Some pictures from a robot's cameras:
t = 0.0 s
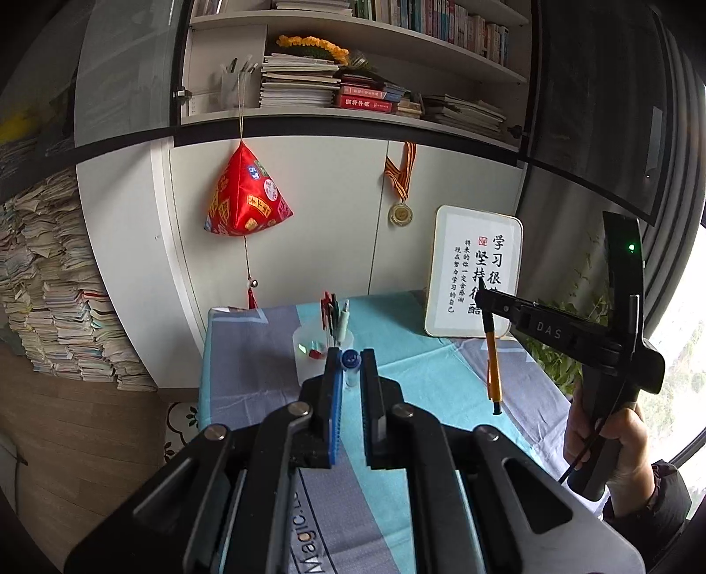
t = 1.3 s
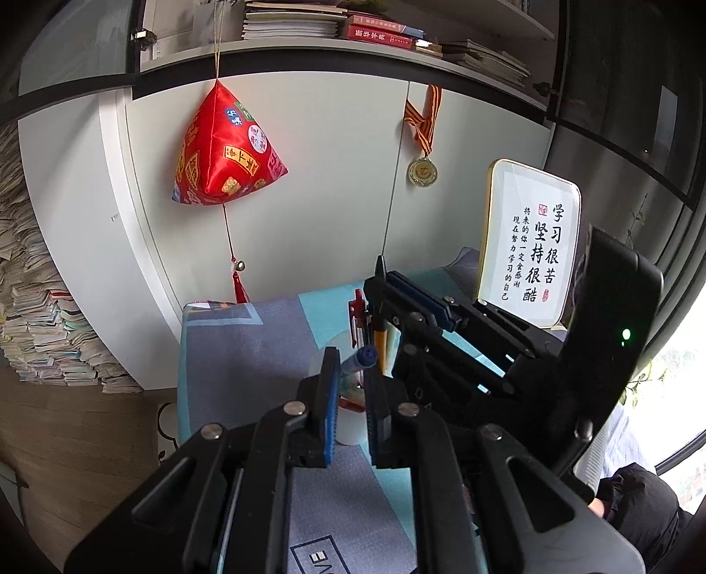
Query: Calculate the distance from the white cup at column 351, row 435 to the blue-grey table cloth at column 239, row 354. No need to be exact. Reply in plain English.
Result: About 166 mm, straight-line.
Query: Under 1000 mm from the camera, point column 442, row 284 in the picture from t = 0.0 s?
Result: yep
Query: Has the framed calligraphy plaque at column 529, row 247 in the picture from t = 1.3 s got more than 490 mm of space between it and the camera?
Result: nope
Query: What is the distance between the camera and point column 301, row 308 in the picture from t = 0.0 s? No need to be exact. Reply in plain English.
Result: 517 mm or so.
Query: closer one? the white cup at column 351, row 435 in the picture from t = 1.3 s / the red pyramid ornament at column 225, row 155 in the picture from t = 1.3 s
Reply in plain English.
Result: Closer: the white cup
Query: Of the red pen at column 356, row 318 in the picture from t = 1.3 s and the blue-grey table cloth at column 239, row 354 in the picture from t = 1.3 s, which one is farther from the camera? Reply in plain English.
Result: I'd go with the blue-grey table cloth.
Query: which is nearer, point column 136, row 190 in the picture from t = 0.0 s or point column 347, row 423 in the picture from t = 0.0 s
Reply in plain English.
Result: Point column 347, row 423 in the picture from t = 0.0 s.
